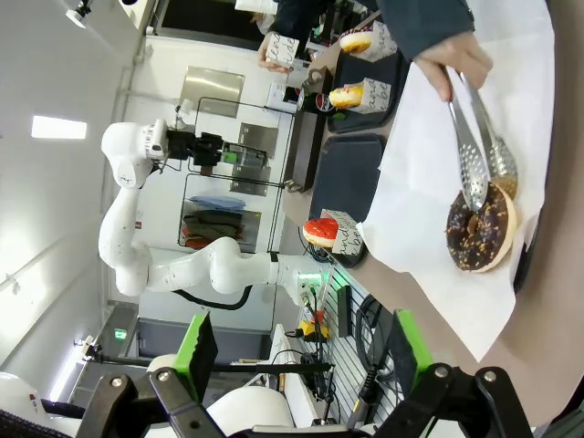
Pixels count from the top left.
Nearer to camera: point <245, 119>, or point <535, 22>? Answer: Point <535, 22>
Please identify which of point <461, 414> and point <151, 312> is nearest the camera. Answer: Point <461, 414>
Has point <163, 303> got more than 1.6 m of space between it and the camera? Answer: Yep
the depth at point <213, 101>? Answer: 3.74 m
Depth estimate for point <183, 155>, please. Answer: 0.78 m
